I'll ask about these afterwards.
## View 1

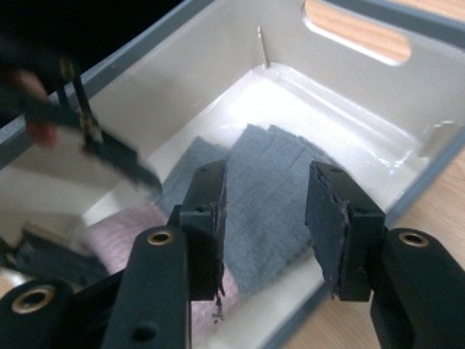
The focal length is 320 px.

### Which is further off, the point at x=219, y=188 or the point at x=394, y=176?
It would be the point at x=394, y=176.

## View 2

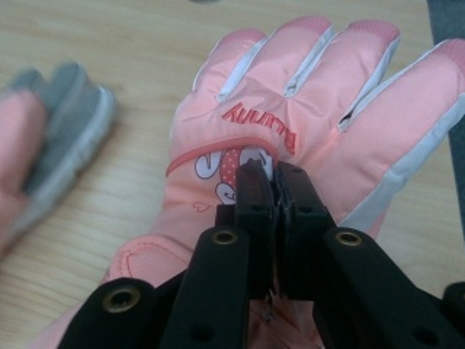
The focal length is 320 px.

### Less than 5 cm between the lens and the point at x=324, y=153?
no

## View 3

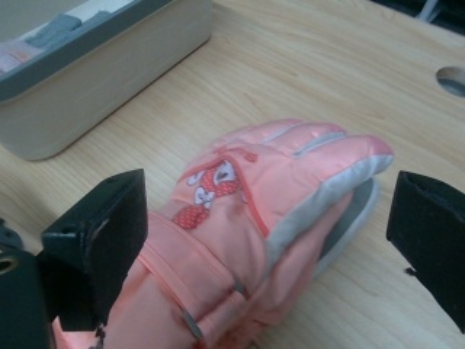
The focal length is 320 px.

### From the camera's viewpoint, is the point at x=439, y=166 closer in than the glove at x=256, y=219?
no

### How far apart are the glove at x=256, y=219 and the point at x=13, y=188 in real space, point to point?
Close to 21.8 cm.

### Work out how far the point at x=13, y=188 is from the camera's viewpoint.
That's 25.8 cm.

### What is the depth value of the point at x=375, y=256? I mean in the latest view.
Its depth is about 22.7 cm.

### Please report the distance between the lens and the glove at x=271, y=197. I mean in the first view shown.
It's 20.4 cm away.

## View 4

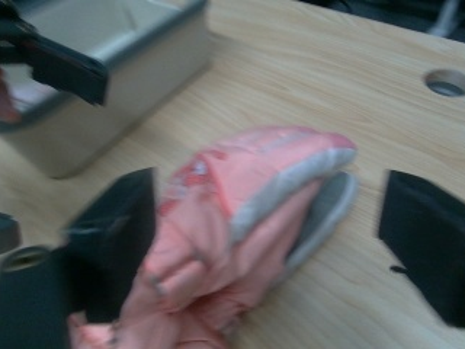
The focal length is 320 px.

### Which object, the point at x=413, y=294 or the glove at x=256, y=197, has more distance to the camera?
It's the point at x=413, y=294.

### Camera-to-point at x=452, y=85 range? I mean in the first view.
Depth: 16.9 cm.

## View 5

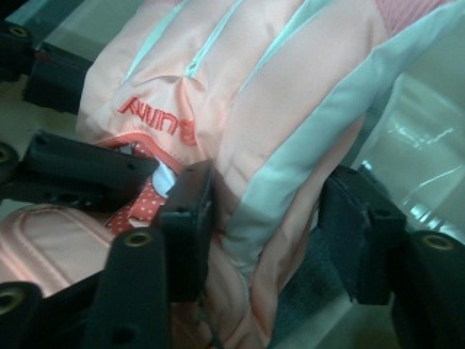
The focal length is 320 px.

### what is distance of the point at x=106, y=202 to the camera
Its depth is about 9.2 cm.

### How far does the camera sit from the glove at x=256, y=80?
About 8.7 cm from the camera.

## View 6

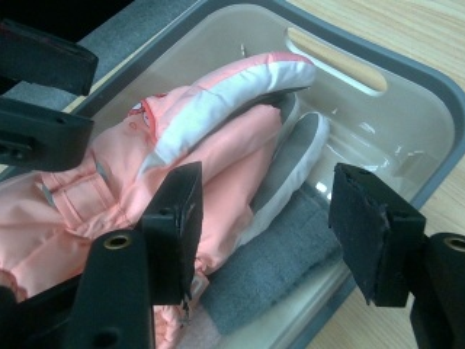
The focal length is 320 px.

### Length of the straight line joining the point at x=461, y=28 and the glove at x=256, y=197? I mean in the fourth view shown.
Roughly 170.1 cm in a straight line.

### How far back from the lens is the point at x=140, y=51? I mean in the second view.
About 29.3 cm from the camera.

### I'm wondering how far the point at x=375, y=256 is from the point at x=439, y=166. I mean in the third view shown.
~11.0 cm

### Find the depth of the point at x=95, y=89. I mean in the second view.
The depth is 22.8 cm.

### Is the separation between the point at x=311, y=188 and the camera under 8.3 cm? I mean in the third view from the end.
no

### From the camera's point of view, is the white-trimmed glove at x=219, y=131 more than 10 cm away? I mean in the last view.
yes

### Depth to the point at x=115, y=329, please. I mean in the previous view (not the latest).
Somewhere near 4.6 cm.

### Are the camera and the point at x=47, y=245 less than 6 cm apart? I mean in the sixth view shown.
no

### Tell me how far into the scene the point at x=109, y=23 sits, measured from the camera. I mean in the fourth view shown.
Roughly 46.0 cm from the viewpoint.

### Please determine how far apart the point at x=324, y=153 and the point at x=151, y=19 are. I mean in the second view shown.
27.8 cm or so.

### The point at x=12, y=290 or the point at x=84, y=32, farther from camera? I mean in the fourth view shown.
It's the point at x=84, y=32.

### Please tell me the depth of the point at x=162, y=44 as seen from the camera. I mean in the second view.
About 30.0 cm from the camera.

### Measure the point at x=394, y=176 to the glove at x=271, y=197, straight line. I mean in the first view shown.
Estimated: 8.7 cm.

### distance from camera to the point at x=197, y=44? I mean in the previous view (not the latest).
9.9 cm from the camera.

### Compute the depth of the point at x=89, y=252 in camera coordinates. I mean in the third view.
Maybe 6.4 cm.

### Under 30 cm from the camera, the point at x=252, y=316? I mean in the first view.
yes

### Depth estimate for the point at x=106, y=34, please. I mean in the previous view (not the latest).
Somewhere near 16.4 cm.

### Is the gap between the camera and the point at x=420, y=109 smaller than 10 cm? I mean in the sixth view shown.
no

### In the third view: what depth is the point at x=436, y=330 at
Its depth is about 20.1 cm.

